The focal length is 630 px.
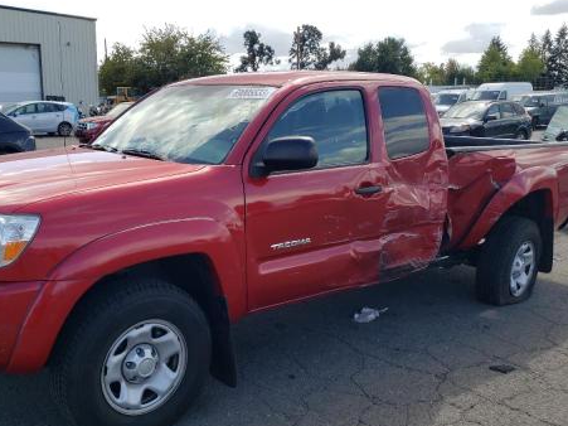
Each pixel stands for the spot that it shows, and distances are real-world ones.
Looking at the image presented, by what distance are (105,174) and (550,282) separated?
475 cm

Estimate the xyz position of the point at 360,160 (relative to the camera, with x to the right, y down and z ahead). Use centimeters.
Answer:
(50, -34, 417)

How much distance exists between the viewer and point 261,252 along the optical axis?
357 centimetres

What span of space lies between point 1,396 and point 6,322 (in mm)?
1182

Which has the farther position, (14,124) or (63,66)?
(63,66)

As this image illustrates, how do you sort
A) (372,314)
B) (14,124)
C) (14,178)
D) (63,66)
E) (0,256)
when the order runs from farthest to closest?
(63,66), (14,124), (372,314), (14,178), (0,256)

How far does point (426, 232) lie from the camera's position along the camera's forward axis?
15.3 ft

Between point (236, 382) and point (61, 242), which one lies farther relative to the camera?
point (236, 382)

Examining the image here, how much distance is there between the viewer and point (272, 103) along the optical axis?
3.79 meters

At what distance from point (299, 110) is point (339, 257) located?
3.11ft

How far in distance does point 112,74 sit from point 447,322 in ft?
174

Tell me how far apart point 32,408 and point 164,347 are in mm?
954

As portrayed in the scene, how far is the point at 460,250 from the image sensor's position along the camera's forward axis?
17.3 ft

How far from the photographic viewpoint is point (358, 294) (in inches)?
226

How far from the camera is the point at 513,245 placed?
532 cm

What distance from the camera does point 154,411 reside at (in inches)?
126

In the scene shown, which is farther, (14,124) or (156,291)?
(14,124)

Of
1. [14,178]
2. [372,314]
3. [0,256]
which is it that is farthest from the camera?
[372,314]

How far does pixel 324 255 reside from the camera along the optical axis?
3.90 metres

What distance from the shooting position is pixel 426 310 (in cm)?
538

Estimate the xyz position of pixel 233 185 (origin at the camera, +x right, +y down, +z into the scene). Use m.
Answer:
(-0.27, -0.15, 3.43)

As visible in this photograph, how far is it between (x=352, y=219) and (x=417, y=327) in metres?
1.42

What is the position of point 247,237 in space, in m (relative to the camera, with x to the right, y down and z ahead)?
(-0.20, 0.14, 3.48)
